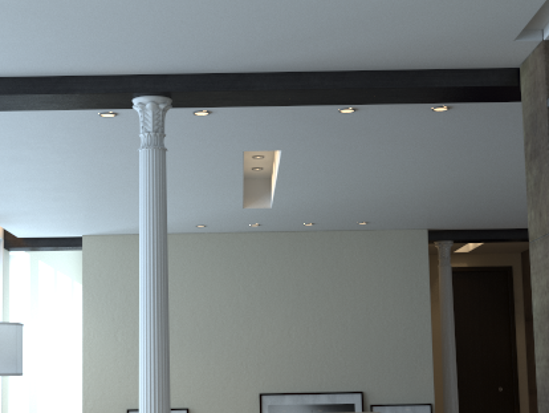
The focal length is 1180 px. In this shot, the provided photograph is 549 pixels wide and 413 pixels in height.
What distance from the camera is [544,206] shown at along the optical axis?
611cm

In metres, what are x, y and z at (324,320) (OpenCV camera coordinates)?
(0.57, 1.31, 13.57)

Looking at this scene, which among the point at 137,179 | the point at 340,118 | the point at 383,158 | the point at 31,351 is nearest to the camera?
the point at 340,118

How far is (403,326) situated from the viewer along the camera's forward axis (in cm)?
1358

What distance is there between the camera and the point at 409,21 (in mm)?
5714

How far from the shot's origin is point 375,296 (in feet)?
44.7

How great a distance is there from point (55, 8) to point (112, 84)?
1.21 meters

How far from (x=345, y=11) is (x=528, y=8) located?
86 cm

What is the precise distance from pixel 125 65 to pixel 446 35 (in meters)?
1.73

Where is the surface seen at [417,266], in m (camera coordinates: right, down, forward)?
(1.65, 0.69, 13.69)

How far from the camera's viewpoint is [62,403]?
19130 millimetres

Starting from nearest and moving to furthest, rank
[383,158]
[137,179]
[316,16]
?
[316,16], [383,158], [137,179]

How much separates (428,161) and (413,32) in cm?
363

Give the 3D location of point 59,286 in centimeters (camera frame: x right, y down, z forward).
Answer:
(-358, 132, 1941)

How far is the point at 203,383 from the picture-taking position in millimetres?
13427

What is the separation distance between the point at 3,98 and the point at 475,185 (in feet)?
17.4

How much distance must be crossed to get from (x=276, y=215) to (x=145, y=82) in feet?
19.5

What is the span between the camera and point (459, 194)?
1122cm

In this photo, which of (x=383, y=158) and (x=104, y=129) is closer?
(x=104, y=129)

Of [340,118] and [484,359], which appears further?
[484,359]

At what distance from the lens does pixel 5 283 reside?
14.0 meters

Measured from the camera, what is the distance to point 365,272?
13.7m
